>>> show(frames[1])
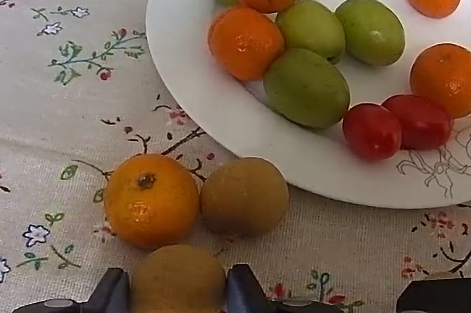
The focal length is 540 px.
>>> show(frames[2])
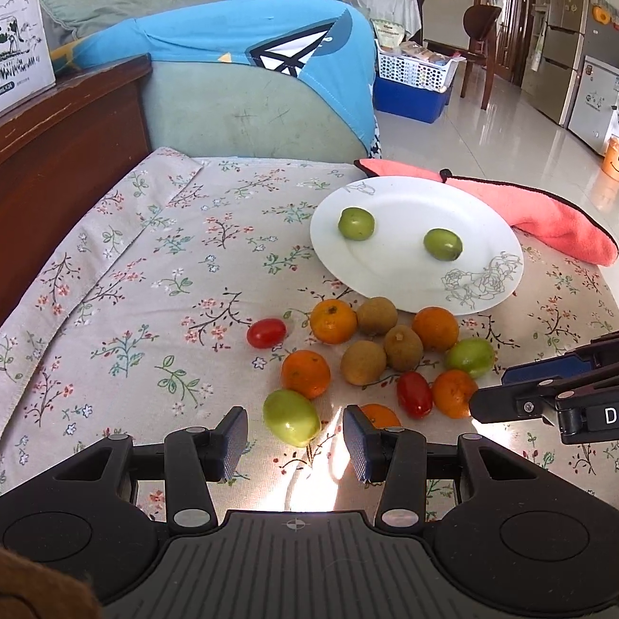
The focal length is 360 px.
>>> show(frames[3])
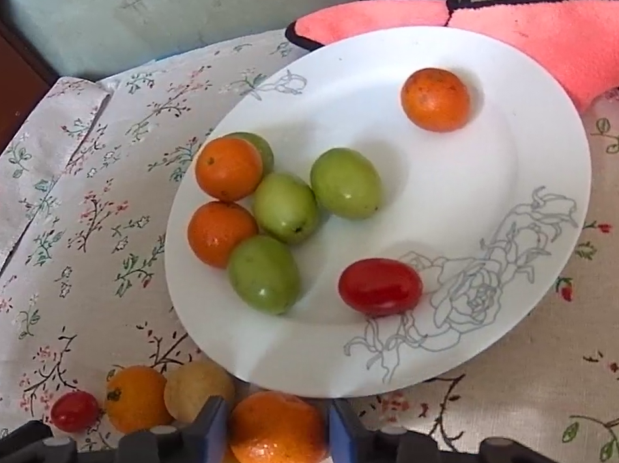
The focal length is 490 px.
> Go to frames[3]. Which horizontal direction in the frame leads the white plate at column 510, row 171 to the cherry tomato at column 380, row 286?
left
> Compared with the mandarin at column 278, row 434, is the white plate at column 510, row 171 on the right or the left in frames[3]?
right
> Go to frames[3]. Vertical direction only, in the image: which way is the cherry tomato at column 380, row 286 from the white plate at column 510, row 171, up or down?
down
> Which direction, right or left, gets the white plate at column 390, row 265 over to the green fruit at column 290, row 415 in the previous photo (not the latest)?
left
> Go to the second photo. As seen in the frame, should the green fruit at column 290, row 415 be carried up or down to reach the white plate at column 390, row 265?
up
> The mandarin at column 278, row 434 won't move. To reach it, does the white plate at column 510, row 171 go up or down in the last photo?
down
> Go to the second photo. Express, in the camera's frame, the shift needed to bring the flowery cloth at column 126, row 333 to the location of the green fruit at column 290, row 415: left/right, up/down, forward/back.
right by 13 cm, down by 4 cm, back by 6 cm
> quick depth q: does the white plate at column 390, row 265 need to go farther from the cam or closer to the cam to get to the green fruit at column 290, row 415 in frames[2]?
closer
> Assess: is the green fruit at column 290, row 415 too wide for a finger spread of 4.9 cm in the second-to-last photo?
no
